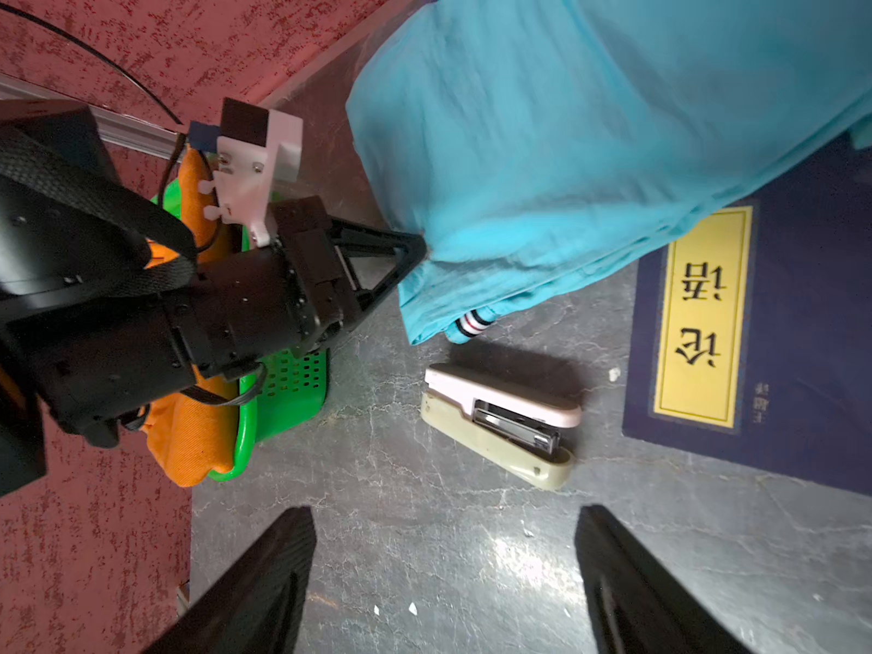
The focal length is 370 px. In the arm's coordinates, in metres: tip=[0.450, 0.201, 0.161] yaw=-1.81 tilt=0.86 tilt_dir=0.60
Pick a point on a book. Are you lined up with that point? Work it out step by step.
Book: pixel (828, 339)
Spot straight below the gripper: (612, 435)
Gap right in the image: about 0.086 m
Gap up in the image: about 0.049 m
Image right, in the arm's axes = (cos(yaw), sin(yaw)) = (cos(-1.81), sin(-1.81)) = (-0.237, -0.972)
Image up, in the arm's axes = (-sin(yaw), cos(yaw)) = (0.972, -0.237)
Move = gap right * image right + gap up * image up = 0.086 * (-0.237, -0.972) + 0.049 * (0.972, -0.237) = (0.027, -0.095) m
Goal = tip + move = (0.450, 0.201) + (0.027, -0.095) = (0.477, 0.106) m
Length of the move = sqrt(0.027^2 + (-0.095)^2) = 0.099 m
Lined up (within 0.02 m)? 0.099 >= 0.02, so no
